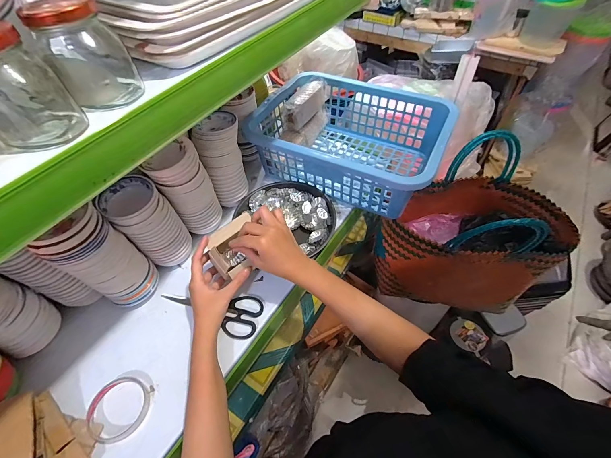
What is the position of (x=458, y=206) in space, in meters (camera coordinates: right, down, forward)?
(0.413, -0.061, 0.790)

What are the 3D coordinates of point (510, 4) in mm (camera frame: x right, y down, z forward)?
(1016, -1114, 1453)

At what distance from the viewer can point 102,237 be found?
0.430m

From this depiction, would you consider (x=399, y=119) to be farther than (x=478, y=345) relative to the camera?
No

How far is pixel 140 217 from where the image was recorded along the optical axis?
0.475m

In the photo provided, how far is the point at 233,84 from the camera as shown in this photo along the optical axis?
349mm

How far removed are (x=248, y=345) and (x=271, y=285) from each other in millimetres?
115

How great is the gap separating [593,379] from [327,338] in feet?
4.370

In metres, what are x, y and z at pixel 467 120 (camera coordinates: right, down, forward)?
(0.481, -0.321, 0.867)

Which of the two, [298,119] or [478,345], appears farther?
[478,345]

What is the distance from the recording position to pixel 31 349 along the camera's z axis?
0.479 meters

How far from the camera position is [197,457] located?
375 millimetres

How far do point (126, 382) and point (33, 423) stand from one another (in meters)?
0.112

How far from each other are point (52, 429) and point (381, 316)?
19.51 inches

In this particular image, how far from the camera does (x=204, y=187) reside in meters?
0.561

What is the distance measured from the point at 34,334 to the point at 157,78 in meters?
0.459

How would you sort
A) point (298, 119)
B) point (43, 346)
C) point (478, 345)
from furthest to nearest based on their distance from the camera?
1. point (478, 345)
2. point (298, 119)
3. point (43, 346)

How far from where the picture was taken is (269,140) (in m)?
0.615

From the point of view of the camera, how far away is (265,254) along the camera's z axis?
450mm

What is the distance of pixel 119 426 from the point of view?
42.9 centimetres

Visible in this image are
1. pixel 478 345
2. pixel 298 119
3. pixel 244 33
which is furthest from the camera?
pixel 478 345

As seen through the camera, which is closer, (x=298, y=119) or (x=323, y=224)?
(x=323, y=224)
